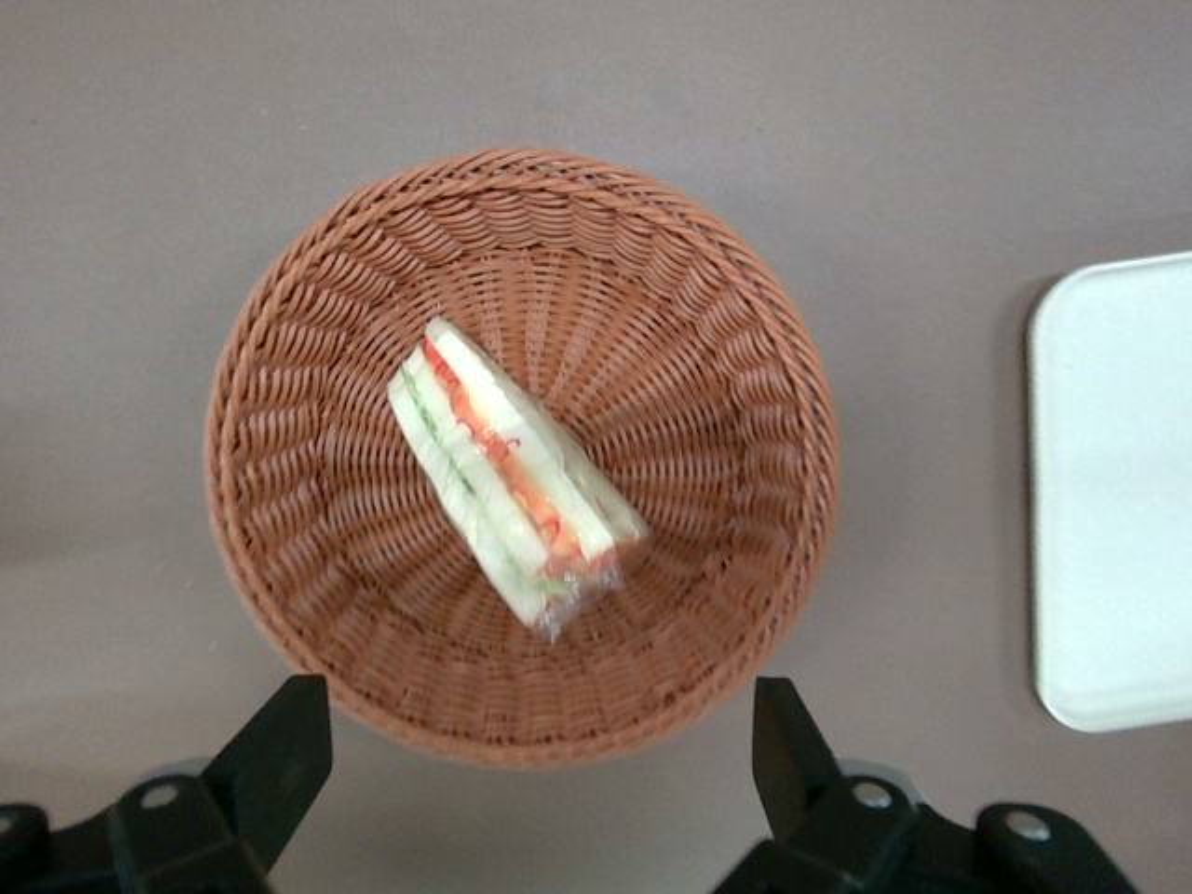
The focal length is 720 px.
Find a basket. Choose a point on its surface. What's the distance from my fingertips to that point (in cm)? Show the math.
Where the fingertips would meet: at (547, 688), depth ≈ 16.3 cm
Basket: at (282, 505), depth ≈ 35.8 cm
Ahead = object depth - fingertip depth = 35.8 - 16.3 = 19.5 cm
Right of the fingertips ≈ -14.6 cm
Down from the fingertips ≈ -2.8 cm
Distance = sqrt(ahead^2 + right^2 + down^2) = sqrt(19.5^2 + (-14.6)^2 + (-2.8)^2) = 24.5 cm
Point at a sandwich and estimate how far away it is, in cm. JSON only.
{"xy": [505, 466], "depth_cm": 29.1}
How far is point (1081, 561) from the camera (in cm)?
40.6
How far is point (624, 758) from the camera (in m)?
0.424
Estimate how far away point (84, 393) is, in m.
0.374
